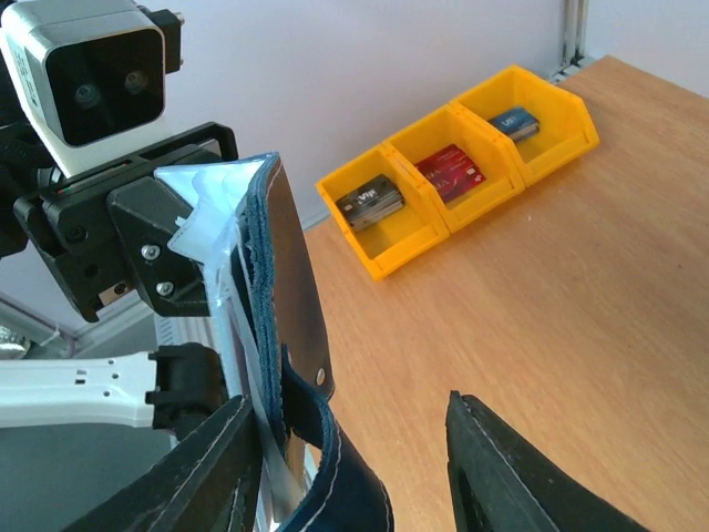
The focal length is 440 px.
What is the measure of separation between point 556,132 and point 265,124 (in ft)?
1.417

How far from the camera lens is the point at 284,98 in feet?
2.069

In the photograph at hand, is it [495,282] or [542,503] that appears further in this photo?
[495,282]

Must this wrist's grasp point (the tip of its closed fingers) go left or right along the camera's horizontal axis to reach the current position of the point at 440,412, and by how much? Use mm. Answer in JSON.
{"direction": "right", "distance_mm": 98}

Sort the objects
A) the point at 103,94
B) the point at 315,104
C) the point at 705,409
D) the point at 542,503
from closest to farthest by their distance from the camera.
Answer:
1. the point at 542,503
2. the point at 103,94
3. the point at 705,409
4. the point at 315,104

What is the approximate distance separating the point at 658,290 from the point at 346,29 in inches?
20.11

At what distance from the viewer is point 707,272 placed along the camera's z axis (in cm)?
47.1

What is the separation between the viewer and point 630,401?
42.6 centimetres

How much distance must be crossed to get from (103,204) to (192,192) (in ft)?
0.116

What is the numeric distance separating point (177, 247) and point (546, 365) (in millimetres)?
431

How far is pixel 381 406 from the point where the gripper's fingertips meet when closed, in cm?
43.4

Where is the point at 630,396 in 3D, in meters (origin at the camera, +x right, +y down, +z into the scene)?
(0.278, 0.133, 0.429)

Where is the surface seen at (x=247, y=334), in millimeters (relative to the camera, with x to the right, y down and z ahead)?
(-22, 15, 91)

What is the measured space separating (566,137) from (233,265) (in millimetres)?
657

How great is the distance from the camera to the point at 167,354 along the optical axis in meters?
0.455

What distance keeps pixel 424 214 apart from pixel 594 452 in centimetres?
34.2

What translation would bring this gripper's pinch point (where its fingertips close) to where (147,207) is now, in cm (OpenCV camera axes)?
(-8.0, -5.5, 7.3)

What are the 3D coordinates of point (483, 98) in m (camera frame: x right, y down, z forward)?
(0.204, -0.254, 0.670)

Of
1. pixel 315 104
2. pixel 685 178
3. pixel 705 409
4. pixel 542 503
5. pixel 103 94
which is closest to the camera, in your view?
pixel 542 503

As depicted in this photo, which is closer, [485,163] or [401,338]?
[401,338]

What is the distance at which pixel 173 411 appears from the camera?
43.2 cm

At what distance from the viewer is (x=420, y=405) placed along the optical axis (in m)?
0.493

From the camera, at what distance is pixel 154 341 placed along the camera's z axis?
682mm

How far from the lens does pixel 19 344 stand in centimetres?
71.0

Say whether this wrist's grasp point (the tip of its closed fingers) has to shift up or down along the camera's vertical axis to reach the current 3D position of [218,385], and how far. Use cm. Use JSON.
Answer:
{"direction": "down", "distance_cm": 9.7}

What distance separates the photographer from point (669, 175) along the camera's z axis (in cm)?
55.4
